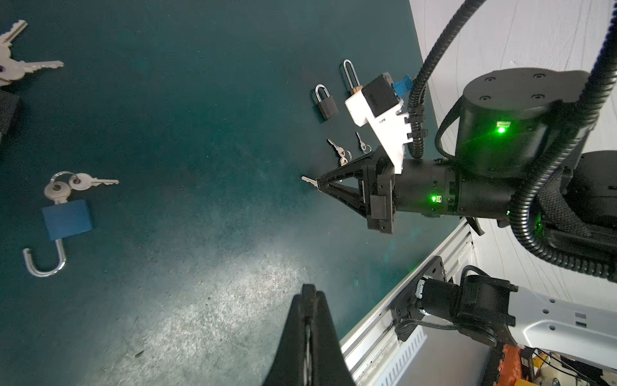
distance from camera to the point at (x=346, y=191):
28.2 centimeters
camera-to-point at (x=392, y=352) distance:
38.0 centimeters
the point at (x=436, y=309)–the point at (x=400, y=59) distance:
49.2 centimeters
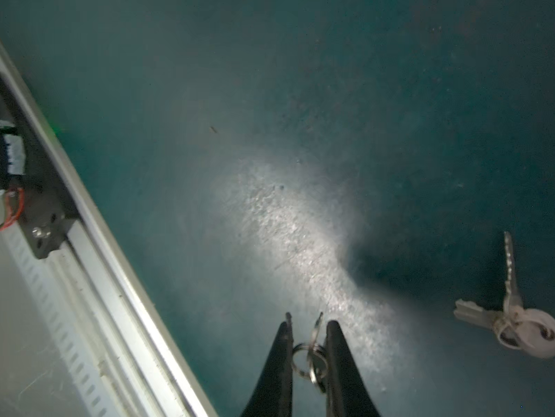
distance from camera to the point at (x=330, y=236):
13.6 centimeters
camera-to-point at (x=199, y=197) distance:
18.1 centimeters
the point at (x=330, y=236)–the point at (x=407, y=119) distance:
7.3 centimeters
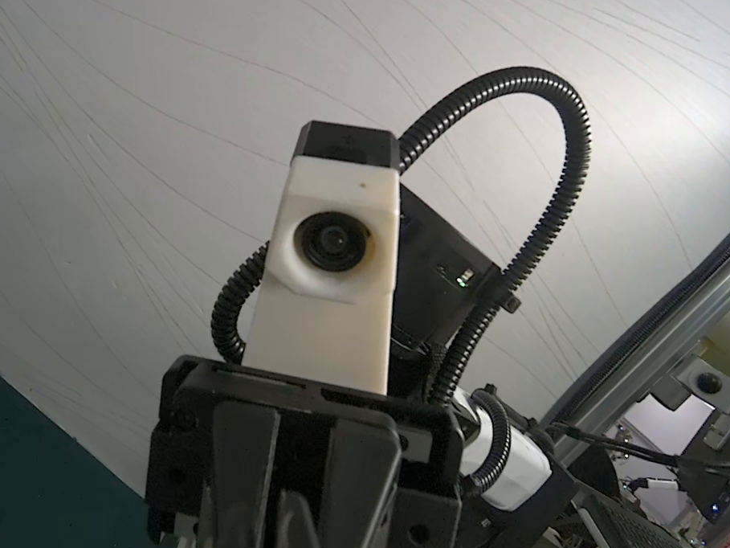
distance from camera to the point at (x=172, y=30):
63.1 centimeters
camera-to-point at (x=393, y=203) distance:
14.8 centimeters
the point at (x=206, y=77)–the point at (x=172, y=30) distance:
7.1 centimeters
